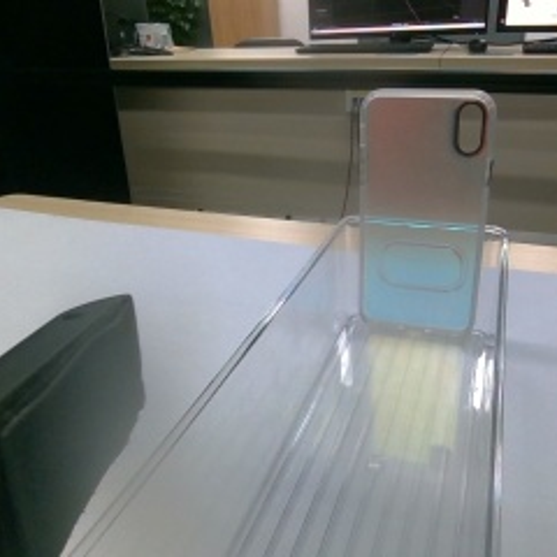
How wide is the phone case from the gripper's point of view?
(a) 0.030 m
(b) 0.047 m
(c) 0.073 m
c

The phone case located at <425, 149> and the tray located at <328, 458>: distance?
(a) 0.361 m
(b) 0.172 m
b

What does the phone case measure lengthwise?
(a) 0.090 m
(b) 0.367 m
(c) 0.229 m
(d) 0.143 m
d

